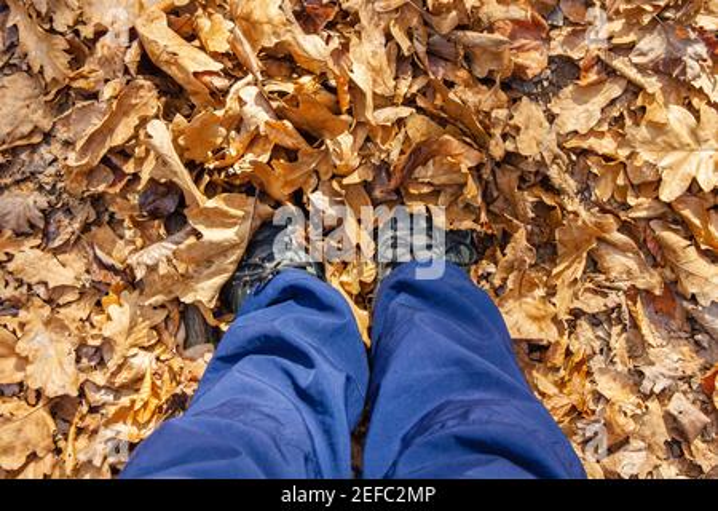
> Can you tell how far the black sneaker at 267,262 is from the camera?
It's roughly 99.7 centimeters from the lens.
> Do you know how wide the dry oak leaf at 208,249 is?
It's about 7.6 centimeters across.
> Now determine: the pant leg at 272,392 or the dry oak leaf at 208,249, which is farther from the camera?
My answer is the dry oak leaf.
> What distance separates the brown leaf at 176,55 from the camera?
I'd say 94.5 centimeters.
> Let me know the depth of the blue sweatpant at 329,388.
Maybe 87.5 centimeters.
